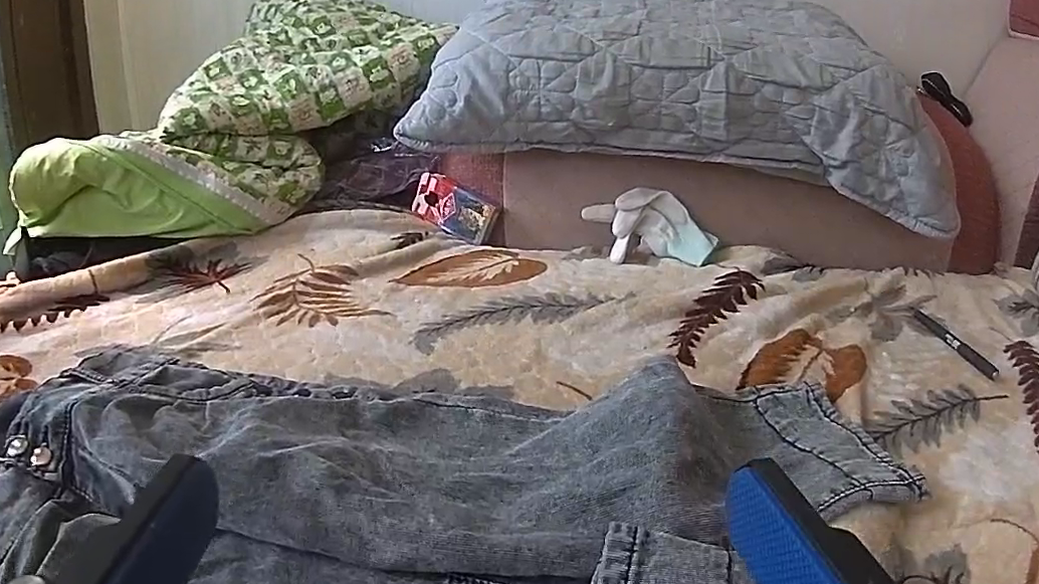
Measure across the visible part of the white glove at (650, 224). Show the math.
True span ≈ 7.7 cm
Edge pixels: (649, 252), (652, 189)
Span in pixels = √((652 - 649)² + (252 - 189)²) = 63 px
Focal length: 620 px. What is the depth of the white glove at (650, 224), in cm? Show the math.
Depth = focal length × true span / span in pixels = 620 × 7.7 / 63 = 75.8 cm
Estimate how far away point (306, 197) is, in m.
0.80
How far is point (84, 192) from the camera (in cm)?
69.2
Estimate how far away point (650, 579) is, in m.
0.26
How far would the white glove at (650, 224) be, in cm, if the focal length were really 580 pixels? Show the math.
Depth = focal length × true span / span in pixels = 580 × 7.7 / 63 = 70.9 cm
